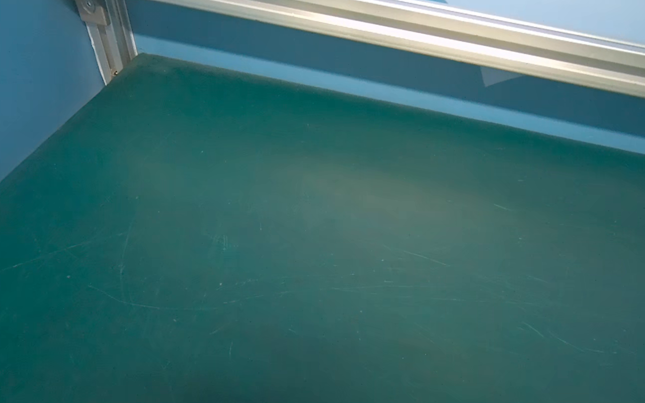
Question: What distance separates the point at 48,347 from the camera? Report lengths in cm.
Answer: 15.2

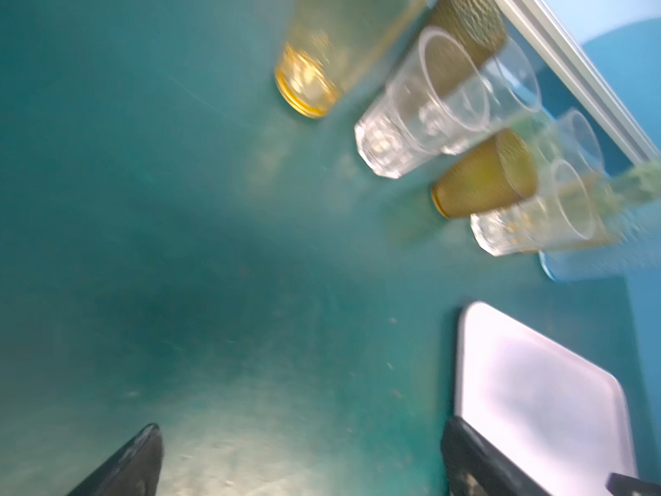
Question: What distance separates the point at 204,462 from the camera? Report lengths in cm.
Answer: 15.0

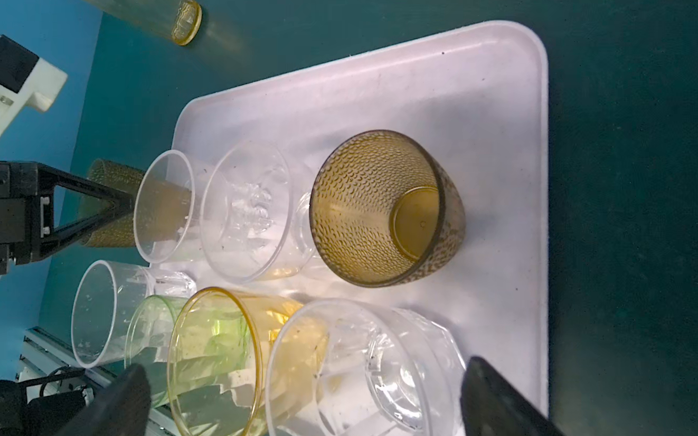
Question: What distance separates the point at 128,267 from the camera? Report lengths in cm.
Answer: 31.2

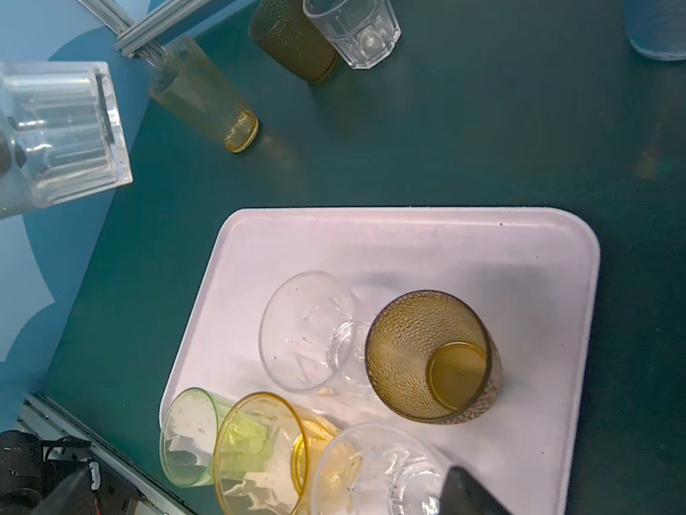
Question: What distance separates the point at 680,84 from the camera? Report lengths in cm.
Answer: 32.6

